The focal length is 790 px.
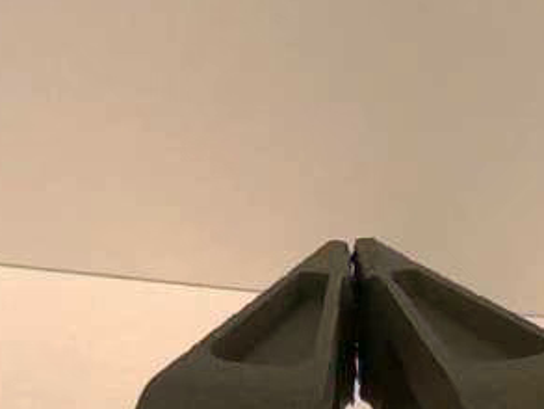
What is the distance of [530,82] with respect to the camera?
1.882 feet

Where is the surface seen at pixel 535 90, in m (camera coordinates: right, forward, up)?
(0.197, 0.575, 0.085)

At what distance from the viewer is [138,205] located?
689mm

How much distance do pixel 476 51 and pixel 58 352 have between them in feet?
1.335

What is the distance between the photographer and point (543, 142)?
23.47 inches

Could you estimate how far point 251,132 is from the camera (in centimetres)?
63.3

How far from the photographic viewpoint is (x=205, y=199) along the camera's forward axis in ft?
2.212

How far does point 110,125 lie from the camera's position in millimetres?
654

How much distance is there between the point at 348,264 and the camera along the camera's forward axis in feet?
0.424

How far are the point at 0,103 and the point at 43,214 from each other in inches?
4.26

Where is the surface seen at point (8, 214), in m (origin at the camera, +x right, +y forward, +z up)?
(-0.233, 0.719, -0.008)

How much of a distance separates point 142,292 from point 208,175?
5.25 inches

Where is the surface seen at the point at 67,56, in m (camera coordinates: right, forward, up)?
(-0.162, 0.628, 0.118)

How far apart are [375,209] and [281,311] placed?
0.549 m

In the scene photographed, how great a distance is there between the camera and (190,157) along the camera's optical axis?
0.655 m

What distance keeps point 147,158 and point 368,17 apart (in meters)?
0.222

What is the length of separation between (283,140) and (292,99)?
0.037 meters

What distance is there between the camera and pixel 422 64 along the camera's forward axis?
0.579m
